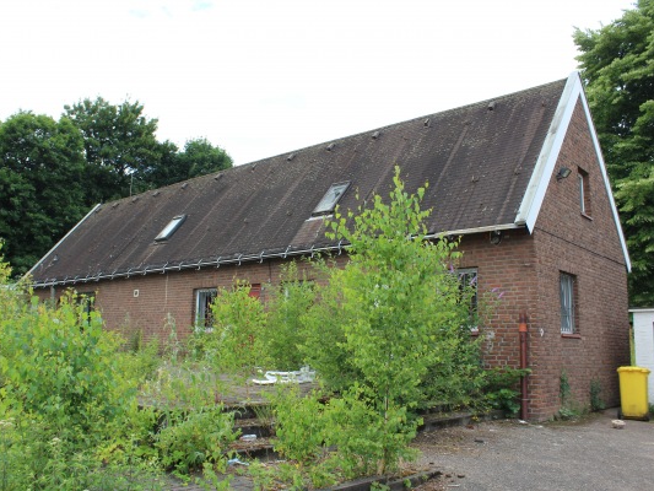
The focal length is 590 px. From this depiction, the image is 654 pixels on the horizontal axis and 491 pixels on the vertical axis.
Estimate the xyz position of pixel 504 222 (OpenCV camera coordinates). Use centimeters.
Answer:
(319, -41, 1058)

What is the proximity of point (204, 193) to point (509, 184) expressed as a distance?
12.0 metres

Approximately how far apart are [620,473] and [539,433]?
2280 mm

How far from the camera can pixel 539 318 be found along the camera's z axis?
10.5 meters

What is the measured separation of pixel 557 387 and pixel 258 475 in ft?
25.8

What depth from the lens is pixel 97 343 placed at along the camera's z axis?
13.1 feet

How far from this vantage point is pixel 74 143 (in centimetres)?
3346

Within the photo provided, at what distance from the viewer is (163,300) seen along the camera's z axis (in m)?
17.1

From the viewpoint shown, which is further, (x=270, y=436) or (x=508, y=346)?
(x=508, y=346)

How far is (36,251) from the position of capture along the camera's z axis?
101 feet

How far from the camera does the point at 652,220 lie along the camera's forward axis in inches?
736

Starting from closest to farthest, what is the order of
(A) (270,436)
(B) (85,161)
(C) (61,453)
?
(C) (61,453)
(A) (270,436)
(B) (85,161)

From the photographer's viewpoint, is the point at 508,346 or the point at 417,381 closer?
the point at 417,381

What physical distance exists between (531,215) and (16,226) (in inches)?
1096

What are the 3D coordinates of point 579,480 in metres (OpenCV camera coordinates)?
(2.70, 2.51, 6.31)

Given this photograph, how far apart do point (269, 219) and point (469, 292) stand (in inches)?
302

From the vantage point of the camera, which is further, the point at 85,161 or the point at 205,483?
the point at 85,161

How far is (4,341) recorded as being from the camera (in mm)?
3998

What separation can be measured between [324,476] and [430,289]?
191 cm

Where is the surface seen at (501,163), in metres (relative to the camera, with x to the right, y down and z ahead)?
(3.61, -1.69, 12.20)

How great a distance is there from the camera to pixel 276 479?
17.4 ft

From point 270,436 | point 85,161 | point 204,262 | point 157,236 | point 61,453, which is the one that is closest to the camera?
point 61,453

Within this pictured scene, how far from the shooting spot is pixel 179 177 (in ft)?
129
